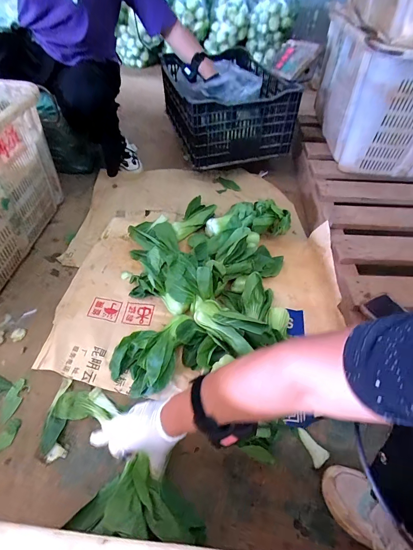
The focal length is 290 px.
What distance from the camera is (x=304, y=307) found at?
0.786 meters

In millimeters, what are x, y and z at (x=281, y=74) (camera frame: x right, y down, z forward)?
(276, -738, 1063)

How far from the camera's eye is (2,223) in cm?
71.4

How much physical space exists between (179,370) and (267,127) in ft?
2.790

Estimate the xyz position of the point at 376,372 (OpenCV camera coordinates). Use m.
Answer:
(0.135, 0.077, 0.230)

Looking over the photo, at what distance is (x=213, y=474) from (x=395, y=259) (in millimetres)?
661

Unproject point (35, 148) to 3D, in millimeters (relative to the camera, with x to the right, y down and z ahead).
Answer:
(-477, -354, 810)

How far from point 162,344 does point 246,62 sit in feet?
3.900

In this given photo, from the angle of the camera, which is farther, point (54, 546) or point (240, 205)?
point (240, 205)

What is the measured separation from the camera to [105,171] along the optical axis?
3.526 feet

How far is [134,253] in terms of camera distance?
0.840m

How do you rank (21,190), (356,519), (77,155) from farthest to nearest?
(77,155)
(21,190)
(356,519)

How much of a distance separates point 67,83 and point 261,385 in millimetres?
1040

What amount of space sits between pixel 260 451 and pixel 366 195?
32.09 inches

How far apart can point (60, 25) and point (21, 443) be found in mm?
1147

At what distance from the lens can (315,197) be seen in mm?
915

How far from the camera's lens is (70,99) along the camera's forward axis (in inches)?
36.22

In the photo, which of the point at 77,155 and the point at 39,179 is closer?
the point at 39,179

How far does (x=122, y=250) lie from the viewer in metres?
0.889

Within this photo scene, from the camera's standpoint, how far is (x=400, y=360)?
21.9 centimetres

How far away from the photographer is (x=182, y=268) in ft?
2.208

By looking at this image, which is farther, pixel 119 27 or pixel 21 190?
pixel 119 27

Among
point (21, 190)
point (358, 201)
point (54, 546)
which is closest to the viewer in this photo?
point (54, 546)
